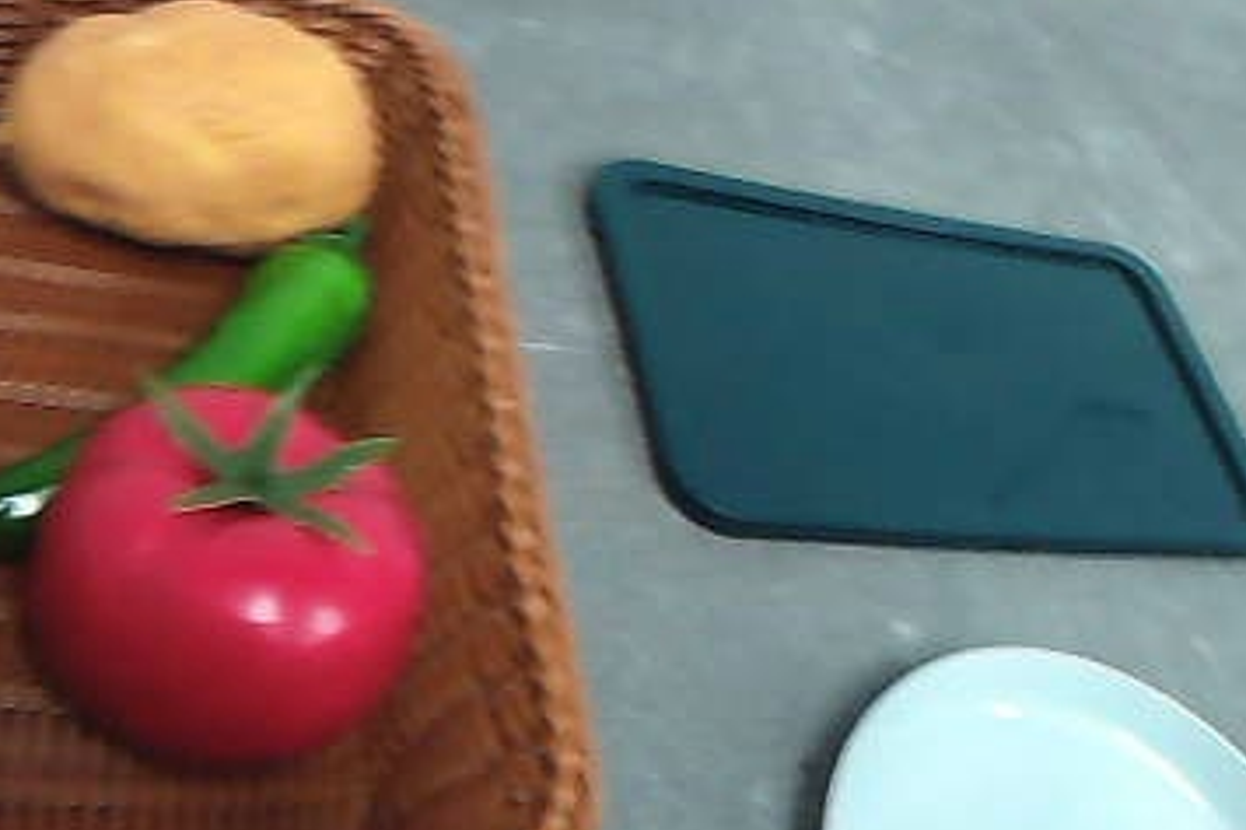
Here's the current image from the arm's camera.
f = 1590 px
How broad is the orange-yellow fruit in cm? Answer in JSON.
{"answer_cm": 6.4}
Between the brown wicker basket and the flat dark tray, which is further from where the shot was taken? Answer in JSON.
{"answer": "flat dark tray"}
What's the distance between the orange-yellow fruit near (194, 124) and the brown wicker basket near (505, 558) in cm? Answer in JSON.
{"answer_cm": 14.1}
